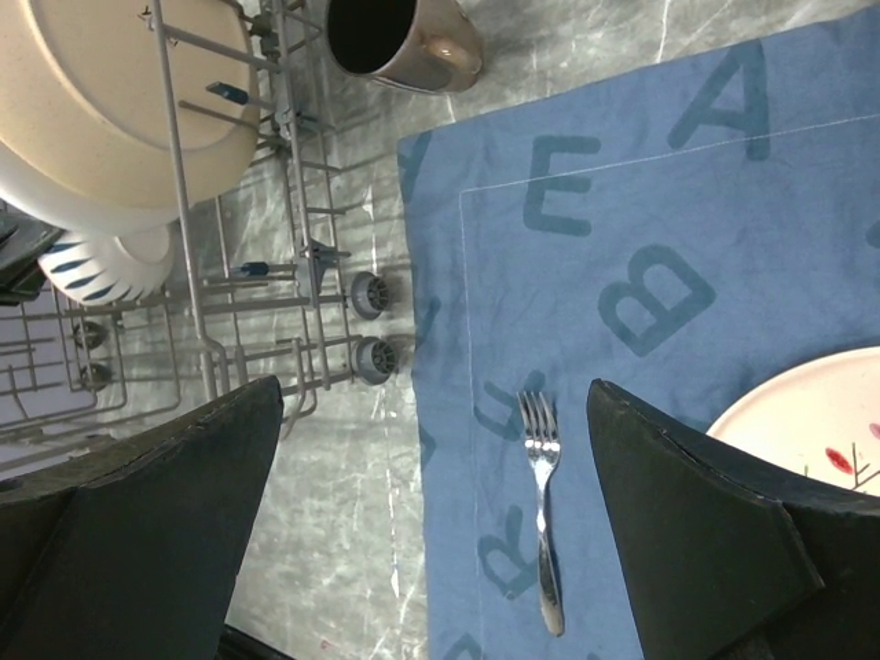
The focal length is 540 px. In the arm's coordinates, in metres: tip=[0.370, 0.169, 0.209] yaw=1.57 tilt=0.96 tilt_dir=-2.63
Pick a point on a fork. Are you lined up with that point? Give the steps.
Fork: pixel (539, 420)
Where the gripper would land if it went straight down: (638, 338)
Error right in the picture ≈ -0.060 m
Error up in the picture ≈ -0.054 m
Picture right, in the arm's axes = (cos(yaw), sin(yaw)) = (cos(1.57), sin(1.57)) = (0.001, 1.000)
Picture up, in the arm's axes = (-sin(yaw), cos(yaw)) = (-1.000, 0.001)
Move = error right * picture right + error up * picture up = -0.060 * (0.001, 1.000) + (-0.054) * (-1.000, 0.001) = (0.054, -0.060) m
New position = tip + move = (0.370, 0.169) + (0.054, -0.060) = (0.424, 0.109) m
Length of the move = sqrt(0.054^2 + (-0.060)^2) = 0.081 m
Lined up (within 0.02 m)? 0.081 >= 0.02, so no
